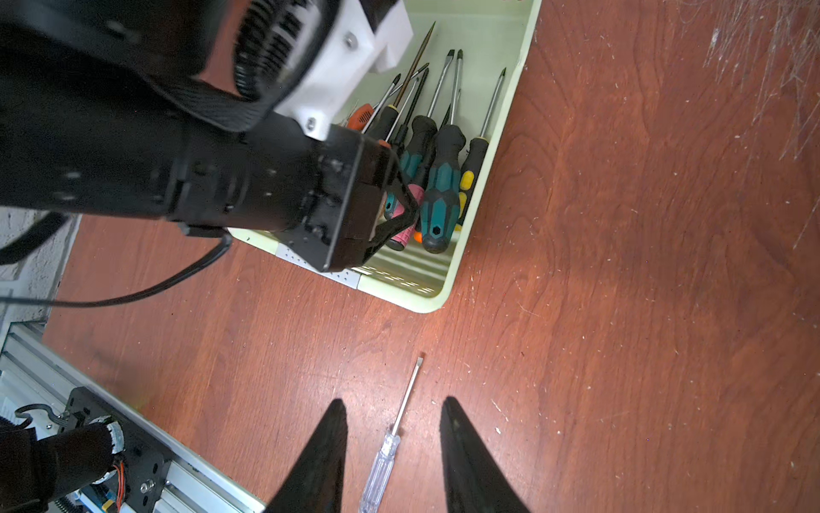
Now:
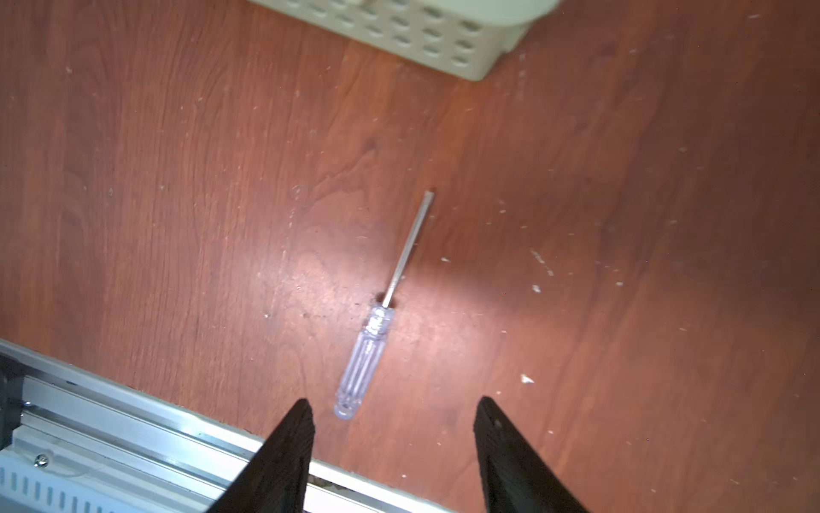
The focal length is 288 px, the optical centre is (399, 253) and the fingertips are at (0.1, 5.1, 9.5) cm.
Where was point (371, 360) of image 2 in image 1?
[383, 476]
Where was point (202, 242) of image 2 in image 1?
[288, 378]
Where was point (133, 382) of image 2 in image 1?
[232, 474]
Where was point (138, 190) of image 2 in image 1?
[259, 344]
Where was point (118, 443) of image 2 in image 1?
out of view
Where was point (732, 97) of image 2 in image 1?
[610, 306]
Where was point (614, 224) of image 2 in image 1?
[546, 386]
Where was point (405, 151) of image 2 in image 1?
[407, 329]
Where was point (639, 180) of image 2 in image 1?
[558, 356]
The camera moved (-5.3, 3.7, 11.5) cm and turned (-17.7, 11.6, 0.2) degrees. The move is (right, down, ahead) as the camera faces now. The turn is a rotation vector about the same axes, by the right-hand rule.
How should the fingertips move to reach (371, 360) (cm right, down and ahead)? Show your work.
In image 1: (383, 476)
Lens distortion: small
Without the rotation = (383, 476) rotated by (17.7, -11.6, -0.2) degrees = (331, 362)
Parallax in x = 331 - 371 = -40 px
Pixels from centre = 331 - 399 = -68 px
Depth = (focal length * move right - pixels from centre * move ahead) / parallax = (288 * (-5.3) - (-68) * 11.5) / (-40) = (-1526.4 - (-782)) / (-40) = -744.4 / (-40) = 18.6 cm
Right of the camera: about -1.8 cm
Down from the camera: about 6.5 cm
Offset = (right, down, depth) - fingertips = (-1.8, 6.5, 18.6) - (0.1, 5.1, 9.5) = (-1.9, 1.4, 9.1) cm
Between the fingers? no
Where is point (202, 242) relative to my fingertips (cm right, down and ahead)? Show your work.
In image 1: (288, 378)
Lens distortion: small, but non-square pixels can throw off triangulation
Depth: about 18.7 cm
Right of the camera = (x - centre x) * depth / focal length = (202 - 399) * 18.7 / 288 = -12.8 cm
Down from the camera = (y - centre y) * depth / focal length = (242 - 253) * 18.7 / 288 = -0.7 cm
Offset = (right, down, depth) - fingertips = (-12.8, -0.7, 18.7) - (0.1, 5.1, 9.5) = (-12.9, -5.8, 9.2) cm
Between the fingers? no
